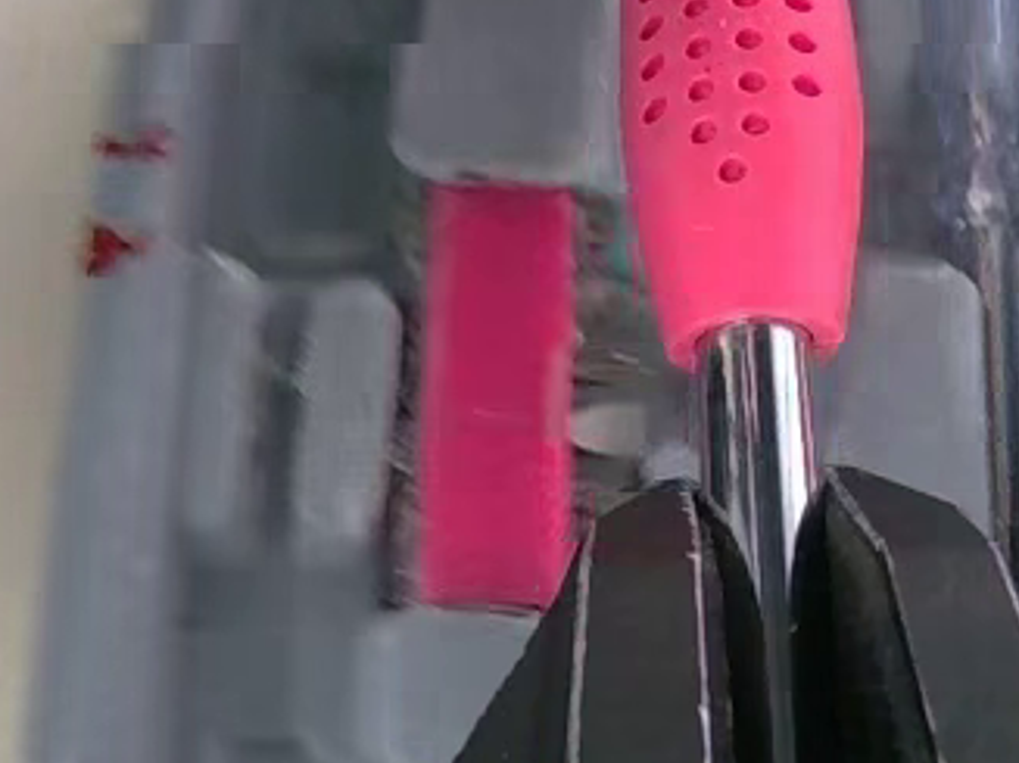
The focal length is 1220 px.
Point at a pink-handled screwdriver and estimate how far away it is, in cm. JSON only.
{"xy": [740, 66], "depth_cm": 10.7}
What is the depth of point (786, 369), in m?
0.097
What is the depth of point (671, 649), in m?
0.069
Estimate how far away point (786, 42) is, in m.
0.108
